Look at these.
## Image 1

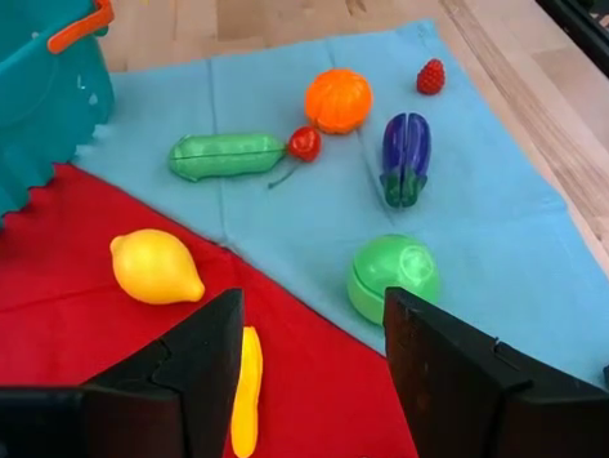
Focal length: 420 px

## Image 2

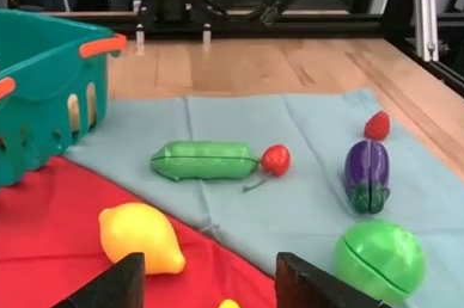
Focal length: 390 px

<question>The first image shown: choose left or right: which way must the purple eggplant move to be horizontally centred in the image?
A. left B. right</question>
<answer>A. left</answer>
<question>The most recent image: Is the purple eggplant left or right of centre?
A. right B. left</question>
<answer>A. right</answer>
